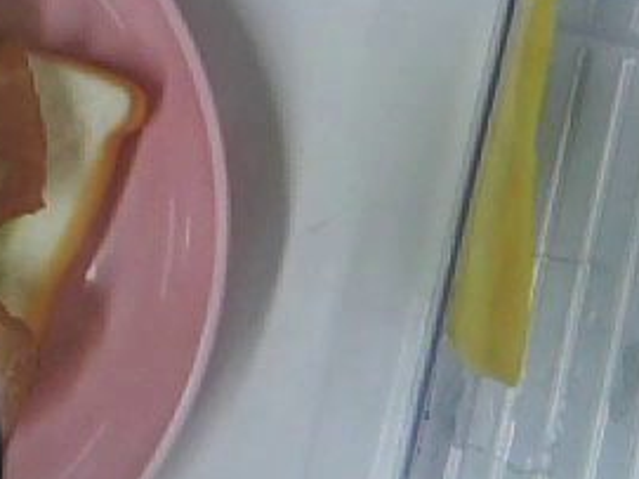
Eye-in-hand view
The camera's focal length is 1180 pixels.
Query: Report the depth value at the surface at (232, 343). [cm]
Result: It's roughly 30.5cm from the lens.
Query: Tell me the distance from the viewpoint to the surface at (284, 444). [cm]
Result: It's 30.7cm away.
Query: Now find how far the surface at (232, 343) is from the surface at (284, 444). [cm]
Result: Roughly 2.8cm in a straight line.
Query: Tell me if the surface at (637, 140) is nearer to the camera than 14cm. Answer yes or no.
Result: no
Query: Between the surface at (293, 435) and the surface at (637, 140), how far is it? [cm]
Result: About 11.5cm, straight-line.
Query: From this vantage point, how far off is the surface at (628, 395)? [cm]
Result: 30.3cm or so.
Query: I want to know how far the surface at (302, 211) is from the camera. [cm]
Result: 30.2cm or so.
